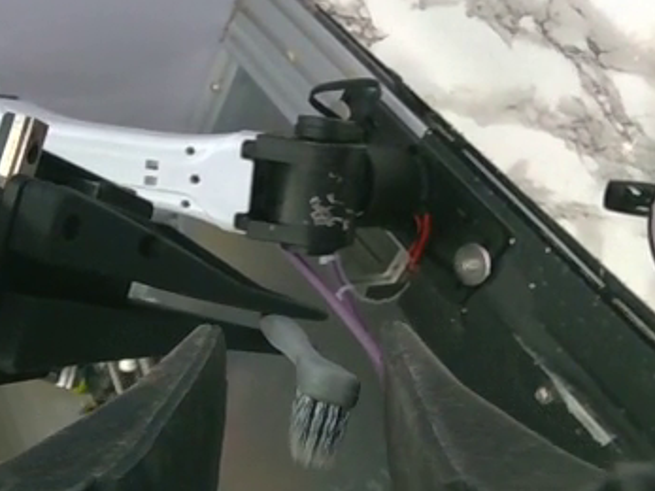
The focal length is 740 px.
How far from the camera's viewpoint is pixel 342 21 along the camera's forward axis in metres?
0.624

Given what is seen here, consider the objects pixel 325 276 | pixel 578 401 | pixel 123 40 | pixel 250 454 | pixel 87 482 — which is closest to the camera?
pixel 87 482

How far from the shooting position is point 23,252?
0.656ft

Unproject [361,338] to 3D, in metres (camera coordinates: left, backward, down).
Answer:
(-0.028, -0.604, 0.076)

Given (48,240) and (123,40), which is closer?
(48,240)

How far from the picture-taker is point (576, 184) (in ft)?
1.537

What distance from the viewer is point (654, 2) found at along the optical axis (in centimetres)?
42.5

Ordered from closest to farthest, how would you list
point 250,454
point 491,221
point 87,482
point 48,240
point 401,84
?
1. point 87,482
2. point 48,240
3. point 491,221
4. point 401,84
5. point 250,454

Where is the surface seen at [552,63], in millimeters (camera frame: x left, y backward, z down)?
(-146, -477, -118)

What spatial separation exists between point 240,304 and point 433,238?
1.050ft

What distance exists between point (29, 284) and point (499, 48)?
1.279 feet

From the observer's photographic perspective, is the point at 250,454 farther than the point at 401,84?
Yes

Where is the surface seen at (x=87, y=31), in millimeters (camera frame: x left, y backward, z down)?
(217, -667, -194)

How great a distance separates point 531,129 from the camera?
49.1 cm

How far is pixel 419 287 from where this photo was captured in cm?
56.9

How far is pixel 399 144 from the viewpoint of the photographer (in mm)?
557

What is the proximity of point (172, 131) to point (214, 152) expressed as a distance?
34.8 cm

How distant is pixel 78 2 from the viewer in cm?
64.4

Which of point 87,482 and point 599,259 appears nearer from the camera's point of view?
point 87,482

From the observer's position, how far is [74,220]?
208 mm

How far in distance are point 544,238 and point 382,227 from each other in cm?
12.1

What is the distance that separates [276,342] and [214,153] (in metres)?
0.236

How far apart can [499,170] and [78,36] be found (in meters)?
0.401
